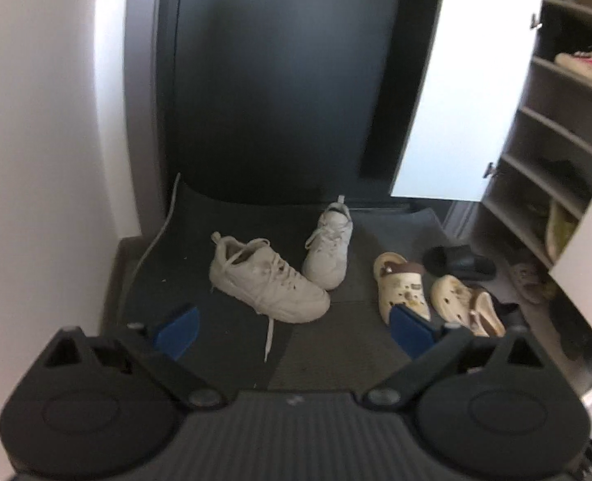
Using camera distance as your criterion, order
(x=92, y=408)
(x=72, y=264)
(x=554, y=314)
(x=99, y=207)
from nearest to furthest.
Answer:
(x=92, y=408)
(x=72, y=264)
(x=99, y=207)
(x=554, y=314)

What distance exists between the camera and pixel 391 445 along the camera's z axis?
4.5cm

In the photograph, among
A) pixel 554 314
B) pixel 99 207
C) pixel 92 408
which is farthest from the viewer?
pixel 554 314

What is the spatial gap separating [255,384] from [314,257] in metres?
0.335

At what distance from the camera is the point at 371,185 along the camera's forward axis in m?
1.042

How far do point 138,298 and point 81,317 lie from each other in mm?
210

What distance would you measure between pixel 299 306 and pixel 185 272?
30.3 cm

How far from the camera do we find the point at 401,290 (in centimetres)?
67.0

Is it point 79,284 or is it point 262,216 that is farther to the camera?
point 262,216

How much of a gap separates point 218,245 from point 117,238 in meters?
0.276

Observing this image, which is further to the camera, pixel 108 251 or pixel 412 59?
pixel 412 59

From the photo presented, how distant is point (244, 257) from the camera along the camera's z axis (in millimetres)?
675

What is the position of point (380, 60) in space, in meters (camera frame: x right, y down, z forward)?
(0.251, -0.535, 0.766)

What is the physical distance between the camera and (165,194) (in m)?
0.720

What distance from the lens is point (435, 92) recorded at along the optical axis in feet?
2.091

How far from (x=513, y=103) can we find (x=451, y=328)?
3.063 feet

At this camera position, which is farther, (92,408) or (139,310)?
(139,310)

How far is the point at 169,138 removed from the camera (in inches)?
32.17

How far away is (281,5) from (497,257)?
1091 millimetres

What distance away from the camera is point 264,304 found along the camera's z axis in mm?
645

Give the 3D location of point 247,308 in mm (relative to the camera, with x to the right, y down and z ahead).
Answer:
(-110, 153, 669)

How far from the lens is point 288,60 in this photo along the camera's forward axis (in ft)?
2.429

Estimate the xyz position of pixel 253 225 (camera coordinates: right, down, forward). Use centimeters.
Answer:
(-12.7, -4.5, 90.7)
